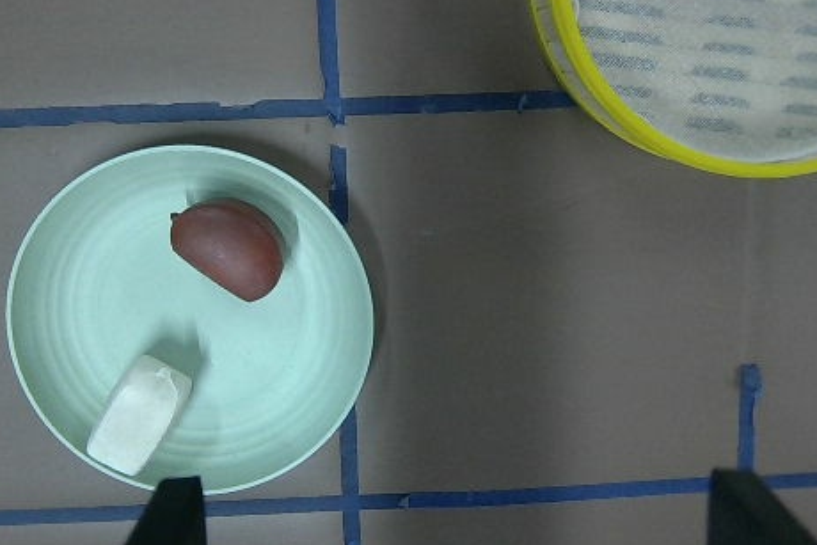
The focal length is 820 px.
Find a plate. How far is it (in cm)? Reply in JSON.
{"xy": [295, 361], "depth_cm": 48.2}
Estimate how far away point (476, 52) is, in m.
0.458
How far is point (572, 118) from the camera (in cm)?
46.5
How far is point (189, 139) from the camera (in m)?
0.462
